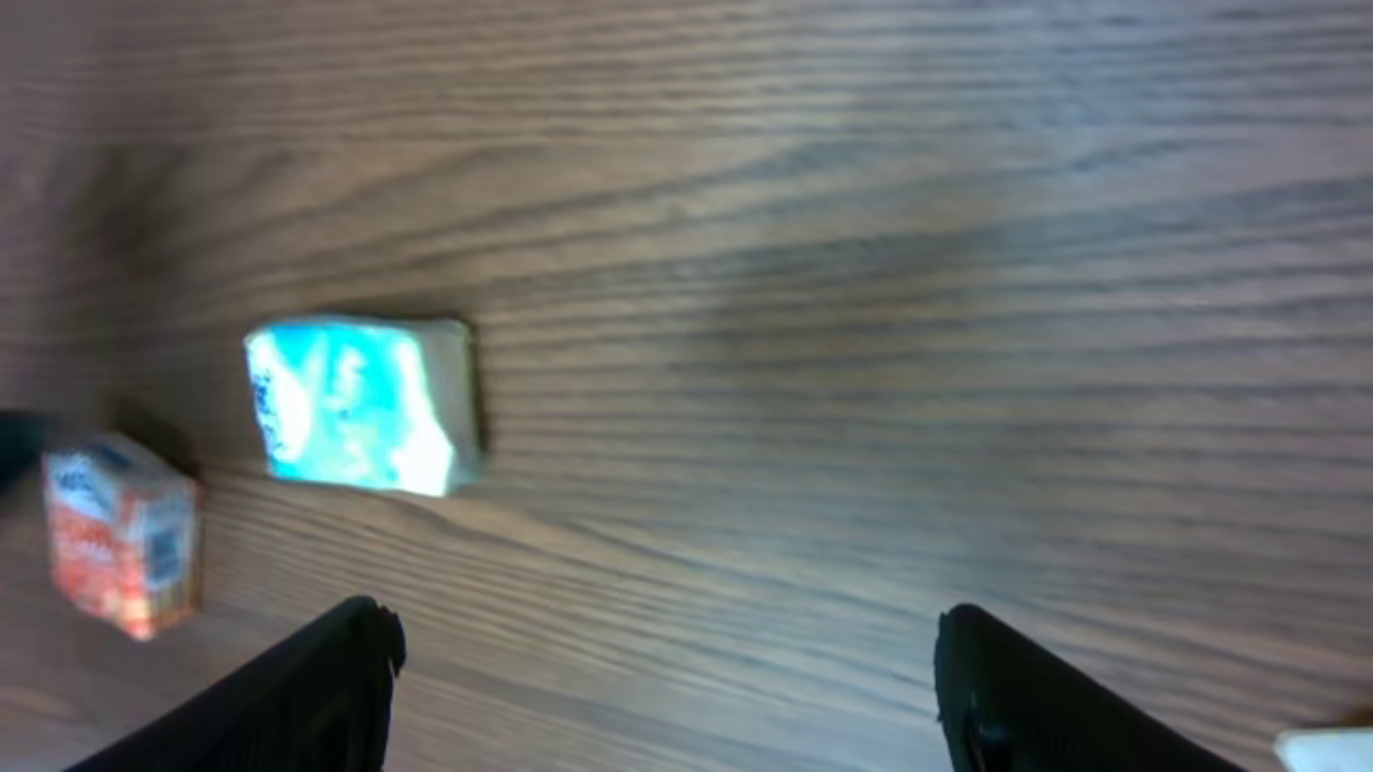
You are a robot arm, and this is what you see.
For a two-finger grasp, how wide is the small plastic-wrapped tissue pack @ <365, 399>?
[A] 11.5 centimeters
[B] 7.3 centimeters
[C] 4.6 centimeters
B
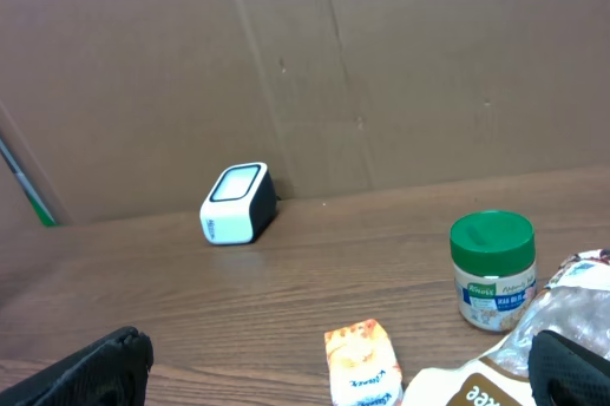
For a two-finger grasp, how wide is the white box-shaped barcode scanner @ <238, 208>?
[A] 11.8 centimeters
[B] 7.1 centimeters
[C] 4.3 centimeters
A
